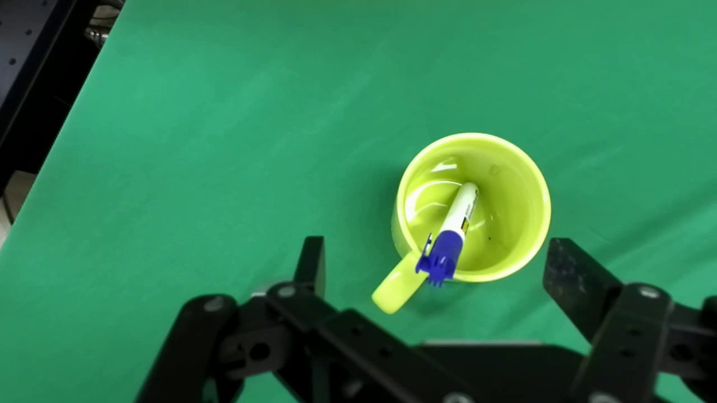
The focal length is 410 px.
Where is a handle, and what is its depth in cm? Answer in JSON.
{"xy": [404, 280], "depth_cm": 24.1}
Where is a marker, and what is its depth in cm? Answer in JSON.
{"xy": [437, 263], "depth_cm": 20.5}
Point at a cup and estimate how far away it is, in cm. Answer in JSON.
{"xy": [469, 157], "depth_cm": 27.3}
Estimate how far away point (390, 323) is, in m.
0.314
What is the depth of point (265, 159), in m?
0.339
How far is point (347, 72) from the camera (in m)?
0.354
